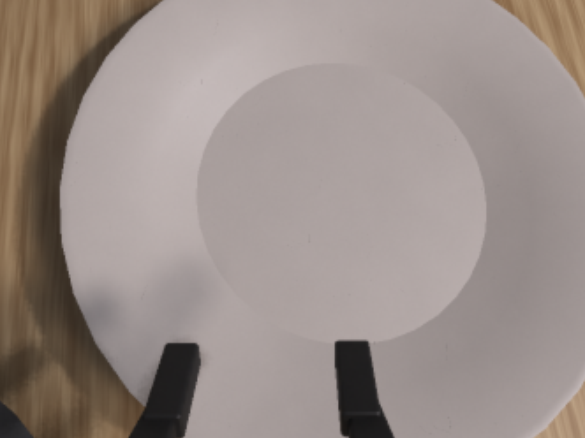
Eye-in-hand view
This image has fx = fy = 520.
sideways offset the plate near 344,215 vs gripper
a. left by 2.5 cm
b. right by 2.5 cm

b

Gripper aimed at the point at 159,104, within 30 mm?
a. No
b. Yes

a

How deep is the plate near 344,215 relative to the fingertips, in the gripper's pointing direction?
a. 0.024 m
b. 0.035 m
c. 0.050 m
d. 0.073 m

d

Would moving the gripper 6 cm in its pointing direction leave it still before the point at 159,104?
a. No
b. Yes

b

